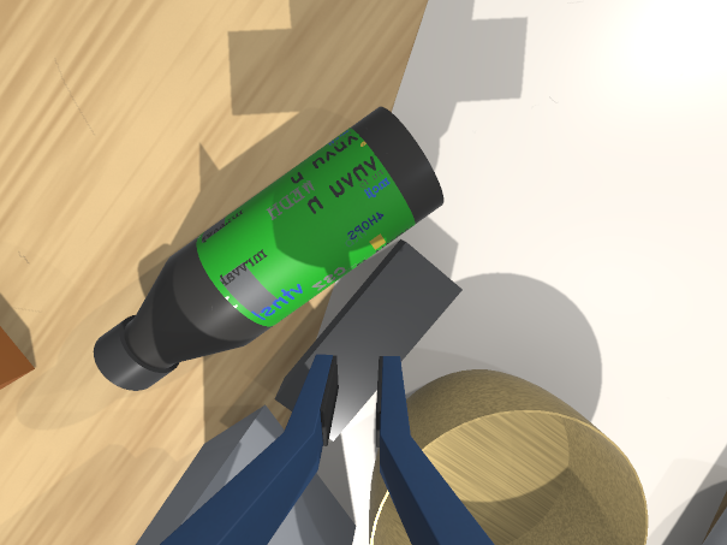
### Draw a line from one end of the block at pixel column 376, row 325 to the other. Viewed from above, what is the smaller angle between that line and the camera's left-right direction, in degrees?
50

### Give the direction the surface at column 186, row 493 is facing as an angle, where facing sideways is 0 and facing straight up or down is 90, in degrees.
0

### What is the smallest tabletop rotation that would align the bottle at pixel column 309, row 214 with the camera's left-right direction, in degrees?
36

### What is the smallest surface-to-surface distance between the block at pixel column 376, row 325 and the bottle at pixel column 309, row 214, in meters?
0.005

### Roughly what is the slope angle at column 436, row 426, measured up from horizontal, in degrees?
89

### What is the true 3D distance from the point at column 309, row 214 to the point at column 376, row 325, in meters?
0.064

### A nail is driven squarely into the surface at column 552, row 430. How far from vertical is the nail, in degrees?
0

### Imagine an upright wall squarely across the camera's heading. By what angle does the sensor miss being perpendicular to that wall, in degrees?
9

